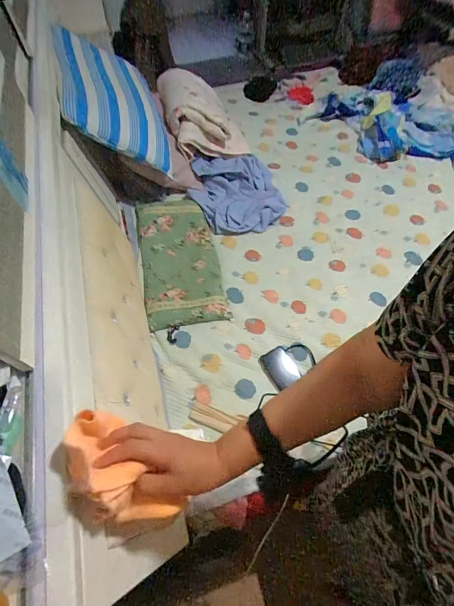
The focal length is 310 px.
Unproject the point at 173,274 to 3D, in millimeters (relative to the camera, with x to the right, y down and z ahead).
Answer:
(-175, -92, 1005)

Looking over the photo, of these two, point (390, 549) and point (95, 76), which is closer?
point (390, 549)

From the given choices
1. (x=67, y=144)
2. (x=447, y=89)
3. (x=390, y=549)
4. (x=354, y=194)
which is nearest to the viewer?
(x=390, y=549)

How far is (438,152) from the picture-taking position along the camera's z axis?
1.360m

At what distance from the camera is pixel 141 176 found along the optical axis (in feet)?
3.519

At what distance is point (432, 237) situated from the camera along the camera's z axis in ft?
3.702

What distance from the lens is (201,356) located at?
881 millimetres

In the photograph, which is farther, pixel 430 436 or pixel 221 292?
pixel 221 292

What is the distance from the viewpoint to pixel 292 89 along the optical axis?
1.674m

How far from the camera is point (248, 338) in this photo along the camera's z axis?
923 millimetres

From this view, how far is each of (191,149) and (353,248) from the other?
72.3 centimetres

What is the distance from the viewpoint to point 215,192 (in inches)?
47.16

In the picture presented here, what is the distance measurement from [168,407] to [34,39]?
109.2 centimetres

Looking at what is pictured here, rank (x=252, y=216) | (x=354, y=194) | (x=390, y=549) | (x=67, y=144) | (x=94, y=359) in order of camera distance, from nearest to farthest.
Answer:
(x=390, y=549) → (x=94, y=359) → (x=67, y=144) → (x=252, y=216) → (x=354, y=194)

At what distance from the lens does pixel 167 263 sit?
1031 millimetres

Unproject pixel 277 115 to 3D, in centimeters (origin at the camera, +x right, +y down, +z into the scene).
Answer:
(26.5, -97.8, 159.9)

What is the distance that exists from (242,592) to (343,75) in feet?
8.967

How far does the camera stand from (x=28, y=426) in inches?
15.83

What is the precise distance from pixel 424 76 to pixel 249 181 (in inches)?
56.31

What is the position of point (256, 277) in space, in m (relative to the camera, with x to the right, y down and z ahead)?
(0.103, -0.087, 1.069)

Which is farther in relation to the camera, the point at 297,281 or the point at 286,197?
the point at 286,197

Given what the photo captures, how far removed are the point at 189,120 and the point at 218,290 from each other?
25.88 inches

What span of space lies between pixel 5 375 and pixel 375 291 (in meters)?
1.009
